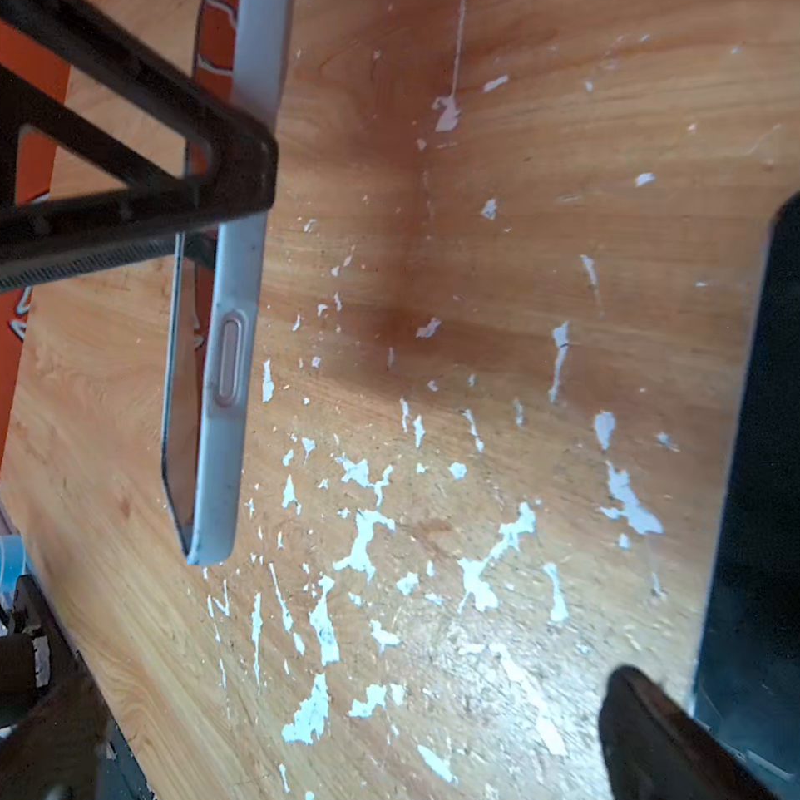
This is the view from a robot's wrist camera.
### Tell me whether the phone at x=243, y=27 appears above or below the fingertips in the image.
above

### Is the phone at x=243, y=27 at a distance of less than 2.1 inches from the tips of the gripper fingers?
nope

